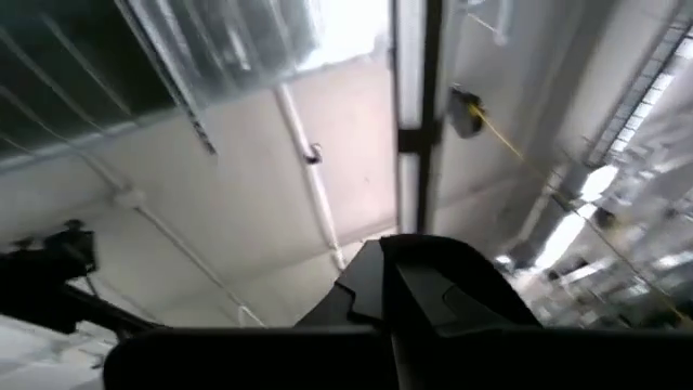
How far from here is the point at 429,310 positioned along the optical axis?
65 millimetres

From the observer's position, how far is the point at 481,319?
0.203ft

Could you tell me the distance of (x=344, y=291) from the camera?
72mm

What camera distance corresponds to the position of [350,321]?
0.06m

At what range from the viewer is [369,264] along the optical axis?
0.09 meters

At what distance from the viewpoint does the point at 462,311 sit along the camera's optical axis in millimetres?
64

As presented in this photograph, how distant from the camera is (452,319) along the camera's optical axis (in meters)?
0.06

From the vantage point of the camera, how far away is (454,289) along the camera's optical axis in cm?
7.3

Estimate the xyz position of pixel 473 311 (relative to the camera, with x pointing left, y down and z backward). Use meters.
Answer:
(-0.023, 0.021, -0.065)

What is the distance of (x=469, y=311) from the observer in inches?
2.54
